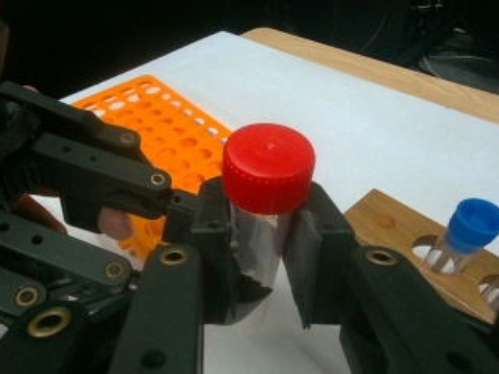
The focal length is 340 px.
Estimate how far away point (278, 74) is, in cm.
47.8
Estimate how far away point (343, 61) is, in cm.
52.2
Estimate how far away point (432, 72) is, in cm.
163.6
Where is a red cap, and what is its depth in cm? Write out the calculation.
Position in the image: (268, 159)
Edges: (224, 165), (312, 172)
Span in pixels = √((312 − 224)² + (172 − 165)²) = 88 px
Real span ≈ 2.0 cm
Depth = focal length × real span / span in pixels = 340 × 2.0 / 88 = 7.7 cm
